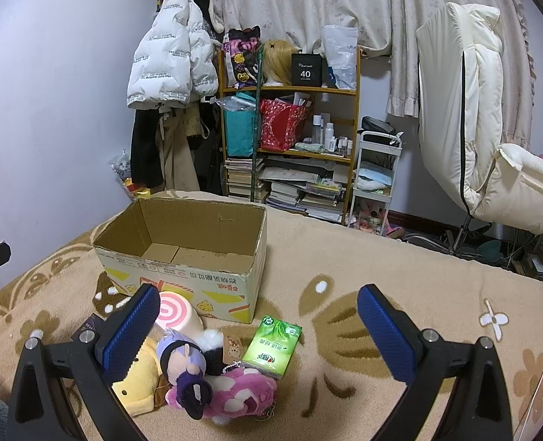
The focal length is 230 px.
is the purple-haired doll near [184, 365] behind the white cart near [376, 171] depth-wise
no

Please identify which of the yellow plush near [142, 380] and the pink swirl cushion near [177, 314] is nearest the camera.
I'd say the yellow plush.

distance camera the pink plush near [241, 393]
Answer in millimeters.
Roughly 191 millimeters.

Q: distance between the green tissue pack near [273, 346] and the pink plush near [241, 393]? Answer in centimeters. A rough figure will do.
About 8 centimeters apart.

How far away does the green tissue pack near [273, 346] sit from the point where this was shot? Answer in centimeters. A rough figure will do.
That's 26 centimeters.

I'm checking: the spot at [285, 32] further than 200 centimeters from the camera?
no

